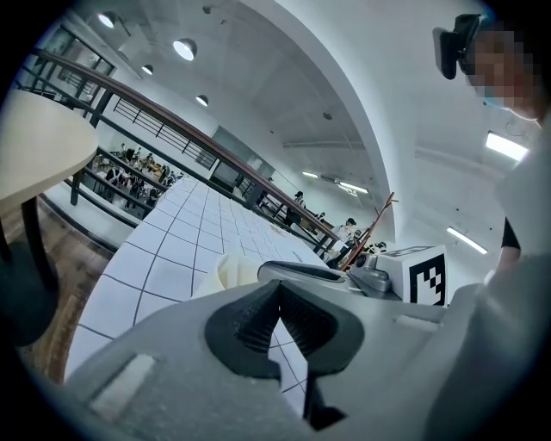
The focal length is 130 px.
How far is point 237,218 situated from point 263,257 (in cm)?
23.5

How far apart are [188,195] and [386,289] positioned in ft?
1.79

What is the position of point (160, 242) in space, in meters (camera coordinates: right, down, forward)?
(-0.205, 0.043, 0.183)

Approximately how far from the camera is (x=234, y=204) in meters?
0.72

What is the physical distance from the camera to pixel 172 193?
0.34 meters

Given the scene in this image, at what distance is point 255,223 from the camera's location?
666 millimetres

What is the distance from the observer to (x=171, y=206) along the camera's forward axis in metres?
0.29

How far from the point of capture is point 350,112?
101.6 centimetres

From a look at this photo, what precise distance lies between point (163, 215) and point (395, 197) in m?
2.93

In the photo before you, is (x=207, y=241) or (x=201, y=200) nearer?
(x=207, y=241)

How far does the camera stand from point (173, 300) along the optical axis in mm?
126

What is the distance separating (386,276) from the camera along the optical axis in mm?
94

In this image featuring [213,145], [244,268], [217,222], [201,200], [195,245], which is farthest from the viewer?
[213,145]

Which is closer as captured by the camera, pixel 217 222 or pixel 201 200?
pixel 217 222

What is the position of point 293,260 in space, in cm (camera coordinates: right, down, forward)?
(7.4, 19.2, 56.5)

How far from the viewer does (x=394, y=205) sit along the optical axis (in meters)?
1.99

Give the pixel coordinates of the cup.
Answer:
[226,274]

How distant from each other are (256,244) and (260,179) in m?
0.55
